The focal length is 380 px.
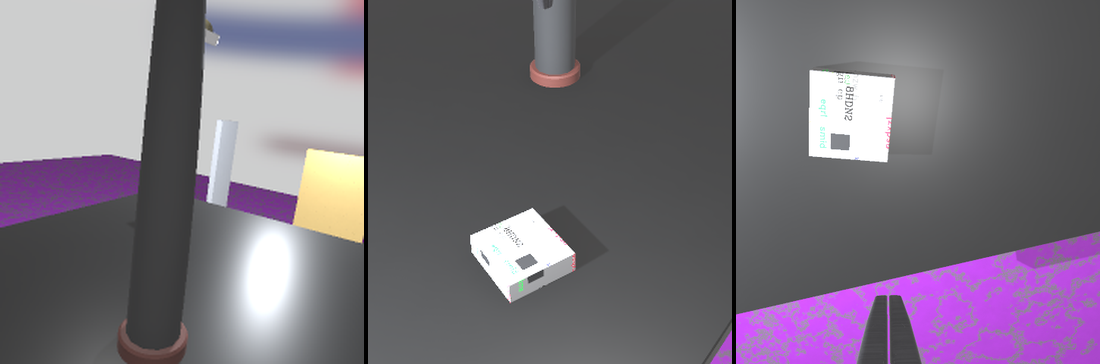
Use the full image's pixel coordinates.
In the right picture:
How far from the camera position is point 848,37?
0.409 m

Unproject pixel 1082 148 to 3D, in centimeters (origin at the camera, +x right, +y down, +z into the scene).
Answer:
(20.3, -4.2, 48.5)

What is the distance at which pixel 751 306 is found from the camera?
53.2 centimetres

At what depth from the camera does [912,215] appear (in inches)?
19.66

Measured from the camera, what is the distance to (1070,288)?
5.241 feet

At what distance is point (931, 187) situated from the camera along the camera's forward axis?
0.486m

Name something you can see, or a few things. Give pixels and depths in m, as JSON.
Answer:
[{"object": "box", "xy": [849, 113], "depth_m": 0.410}]

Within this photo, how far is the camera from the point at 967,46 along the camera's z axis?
1.394 feet

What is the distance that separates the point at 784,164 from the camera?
0.456 metres

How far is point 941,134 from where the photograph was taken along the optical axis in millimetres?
461
